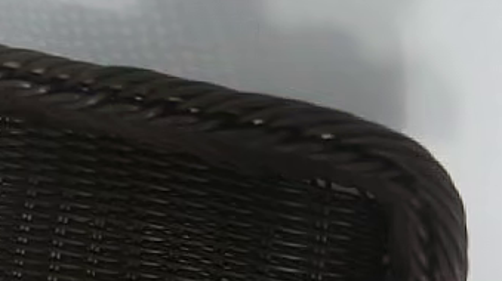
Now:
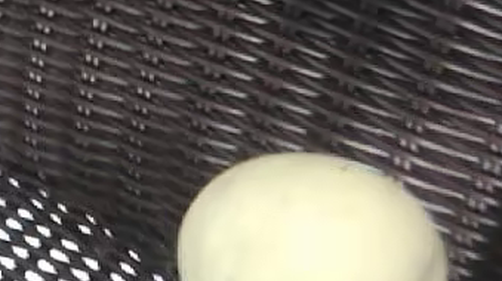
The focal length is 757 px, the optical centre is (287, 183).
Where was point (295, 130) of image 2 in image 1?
out of view
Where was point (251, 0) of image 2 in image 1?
[151, 228]
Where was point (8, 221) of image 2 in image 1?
out of view
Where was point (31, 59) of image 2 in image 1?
out of view
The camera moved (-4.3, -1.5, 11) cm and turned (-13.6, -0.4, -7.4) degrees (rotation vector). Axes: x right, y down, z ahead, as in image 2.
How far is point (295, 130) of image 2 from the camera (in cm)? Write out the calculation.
Match in image 1: out of view, so can't triangulate
Estimated depth ~ 21.4 cm
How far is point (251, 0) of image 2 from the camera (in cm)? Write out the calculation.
Match in image 1: (151, 228)
Lens distortion: small
Corrected for the turn = (151, 228) rotated by (13.6, 0.4, 7.4) degrees = (161, 29)
Shift in x = 161 - 251 = -90 px
Pixels from centre = 161 - 287 = -126 px
Depth = (focal length * move right - pixels from centre * move ahead) / shift = (757 * (-4.3) - (-126) * 11) / (-90) = (-3255.1 - (-1386)) / (-90) = -1869.1 / (-90) = 20.8 cm
